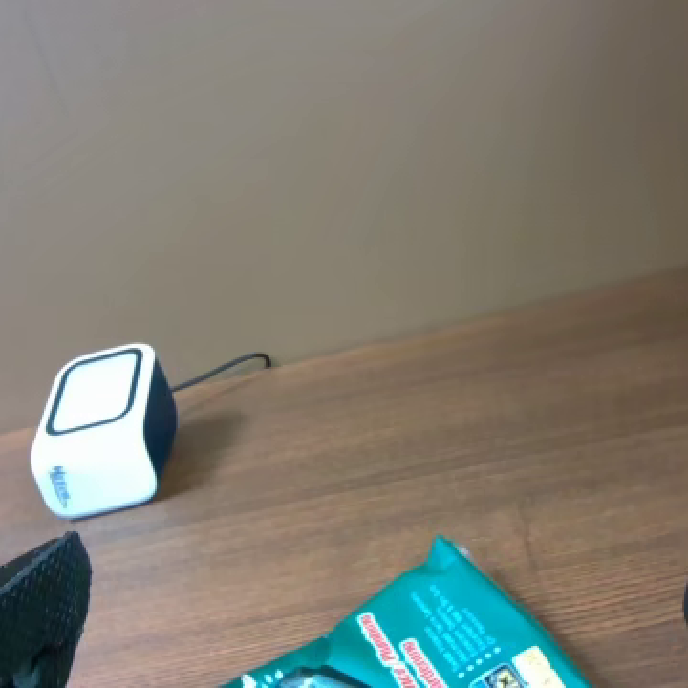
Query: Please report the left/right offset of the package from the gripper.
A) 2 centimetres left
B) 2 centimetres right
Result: B
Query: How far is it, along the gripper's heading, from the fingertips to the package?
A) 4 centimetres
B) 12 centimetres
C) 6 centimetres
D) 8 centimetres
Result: B
